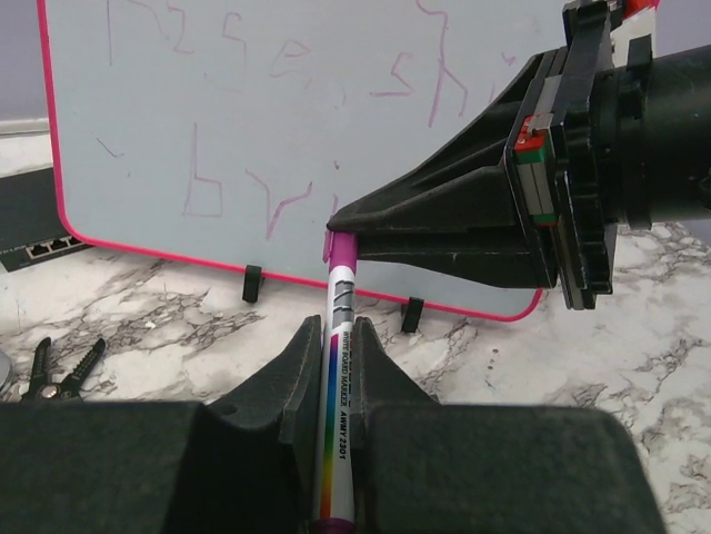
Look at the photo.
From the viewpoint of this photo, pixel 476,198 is 144 millimetres away.
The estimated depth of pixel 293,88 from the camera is 318 millimetres.
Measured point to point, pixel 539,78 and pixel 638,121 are 49 millimetres apart.
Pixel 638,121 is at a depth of 134 millimetres.
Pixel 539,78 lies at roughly 169 millimetres from the camera.
